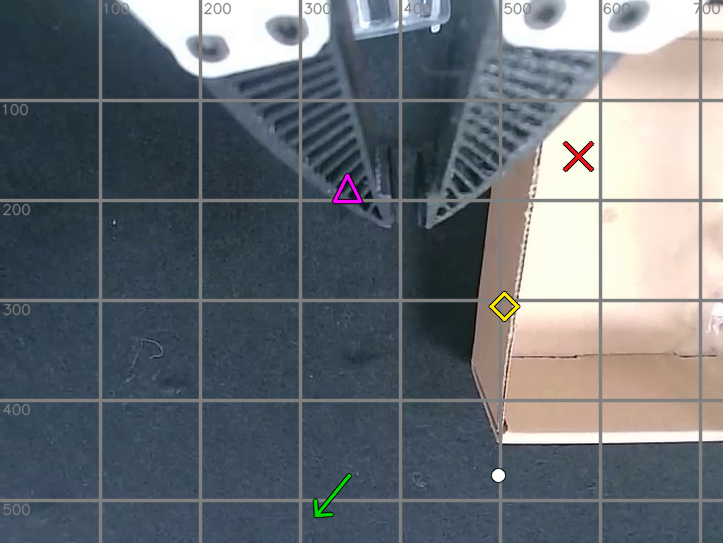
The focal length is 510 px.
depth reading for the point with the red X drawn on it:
8 inches
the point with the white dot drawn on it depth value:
11 inches
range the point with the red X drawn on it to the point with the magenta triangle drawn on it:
5 inches
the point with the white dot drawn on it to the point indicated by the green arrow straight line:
4 inches
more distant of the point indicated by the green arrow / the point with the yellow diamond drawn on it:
The point indicated by the green arrow
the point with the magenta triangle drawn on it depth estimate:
5 inches
